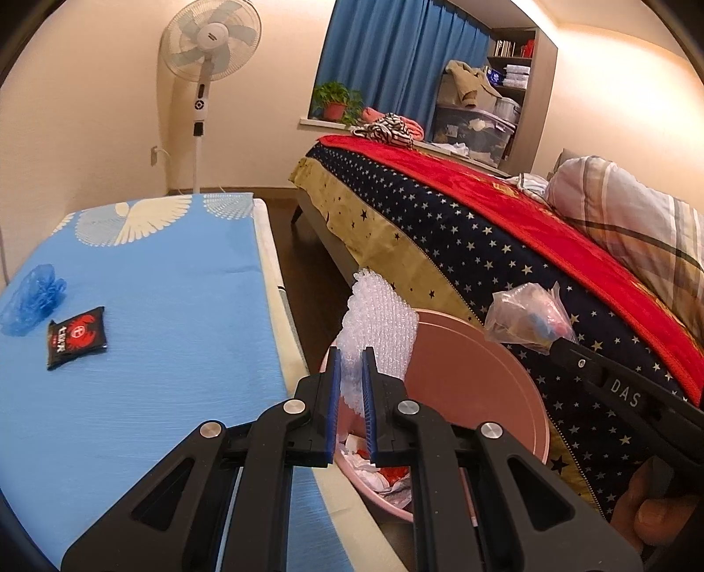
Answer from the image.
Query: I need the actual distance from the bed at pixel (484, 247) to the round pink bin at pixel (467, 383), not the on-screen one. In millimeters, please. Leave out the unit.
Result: 182
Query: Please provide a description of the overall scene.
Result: The photo shows an indoor room viewed from behind a black gripper, which is holding a piece of clear bubbled wrapping above a round pink container. To the left is a table with a blue cover, and to the right is a bed with a red, dark and gold cover. A standing fan, blue curtains and storage shelves are visible in the background.
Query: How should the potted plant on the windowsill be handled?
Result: It should be held firmly by its pot and kept upright so that the soil does not spill.
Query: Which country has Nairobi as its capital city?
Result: Kenya
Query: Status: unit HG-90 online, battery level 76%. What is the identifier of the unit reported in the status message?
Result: HG-90
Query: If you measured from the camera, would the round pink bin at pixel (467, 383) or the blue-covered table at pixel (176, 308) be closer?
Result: blue-covered table
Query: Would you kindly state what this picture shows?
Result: The picture shows a gripper at work in a bedroom, between a covered table and a bed.
